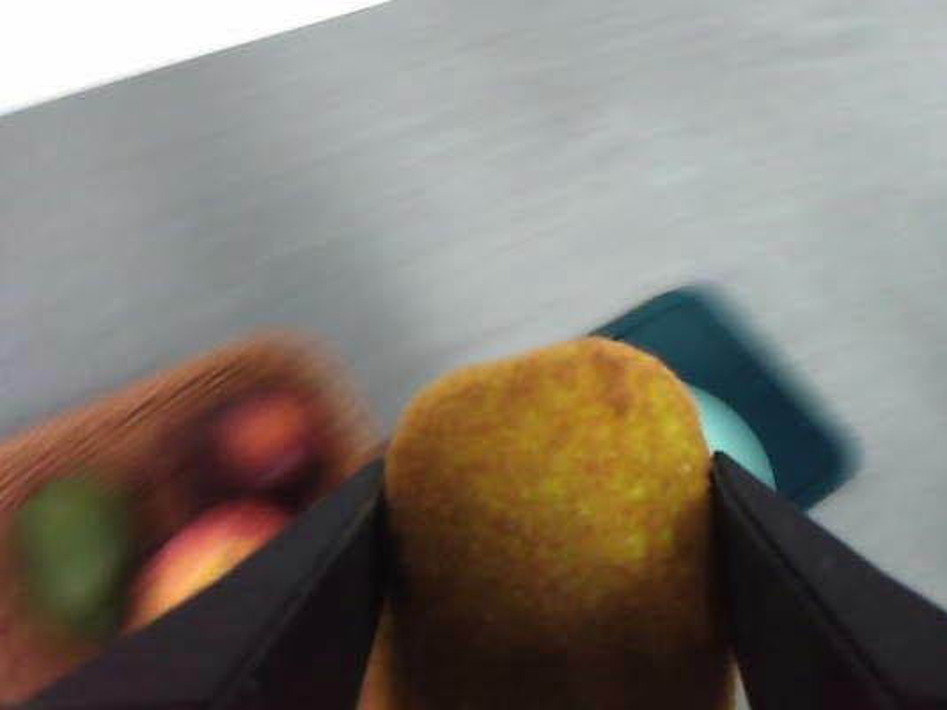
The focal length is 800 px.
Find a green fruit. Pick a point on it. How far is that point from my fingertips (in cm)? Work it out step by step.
Where the fingertips would meet: at (559, 478), depth ≈ 12.3 cm
Green fruit: at (71, 528), depth ≈ 36.6 cm
Ahead = object depth - fingertip depth = 36.6 - 12.3 = 24.3 cm
Right of the fingertips ≈ -21.8 cm
Down from the fingertips ≈ 8.0 cm
Straight-line distance = sqrt(ahead^2 + right^2 + down^2) = sqrt(24.3^2 + (-21.8)^2 + 8.0^2) = 33.6 cm
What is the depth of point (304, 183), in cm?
57.1
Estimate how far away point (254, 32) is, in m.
0.64
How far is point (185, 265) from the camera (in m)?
0.52
